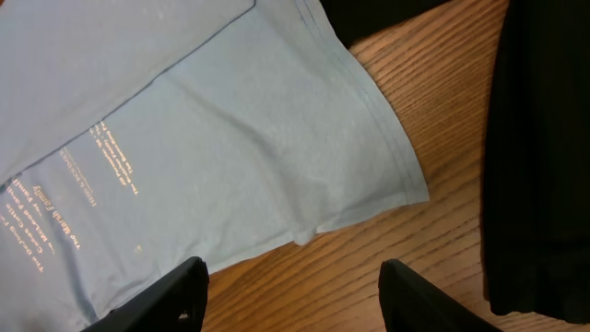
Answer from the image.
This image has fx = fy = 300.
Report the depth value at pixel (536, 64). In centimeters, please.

It's about 17.6cm away.

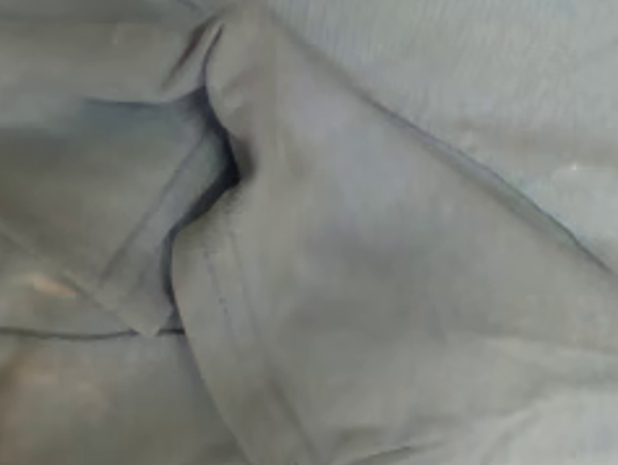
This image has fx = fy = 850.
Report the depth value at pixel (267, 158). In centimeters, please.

It's about 20.8cm away.

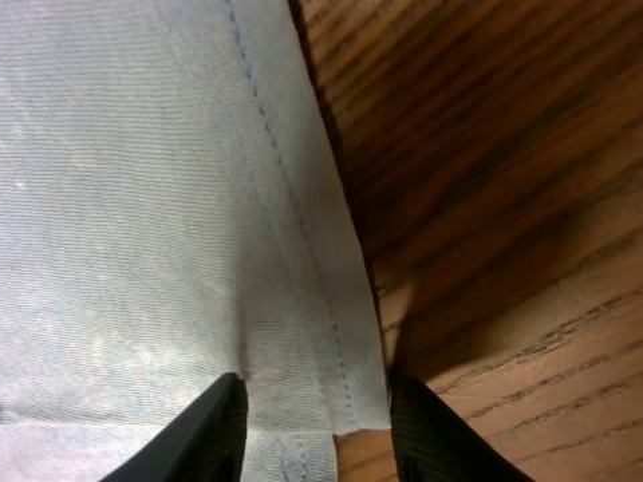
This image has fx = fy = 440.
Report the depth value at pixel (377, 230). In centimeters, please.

It's about 8.5cm away.

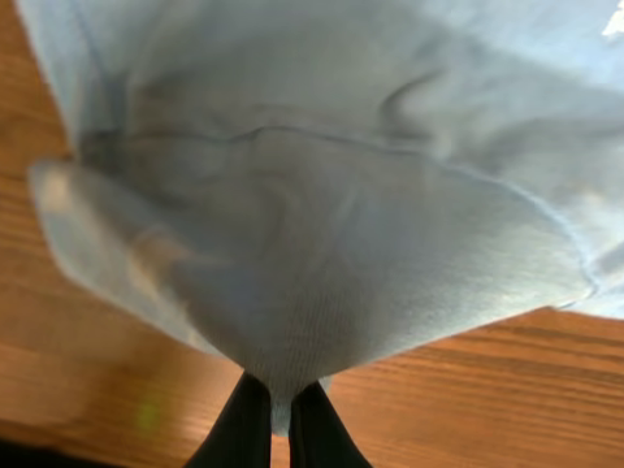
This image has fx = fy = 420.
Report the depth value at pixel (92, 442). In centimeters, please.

It's about 24.6cm away.

